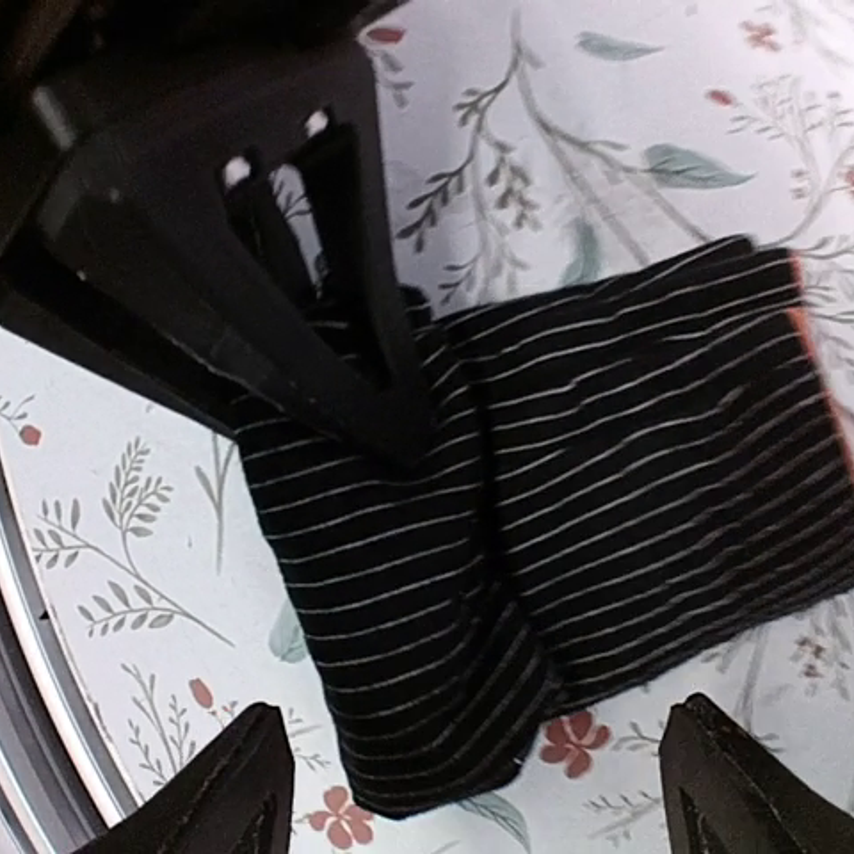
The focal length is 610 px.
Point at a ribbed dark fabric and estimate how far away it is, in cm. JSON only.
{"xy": [630, 493], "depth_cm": 12.3}
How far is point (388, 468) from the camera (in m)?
0.11
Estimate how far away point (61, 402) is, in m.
0.14
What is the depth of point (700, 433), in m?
0.12
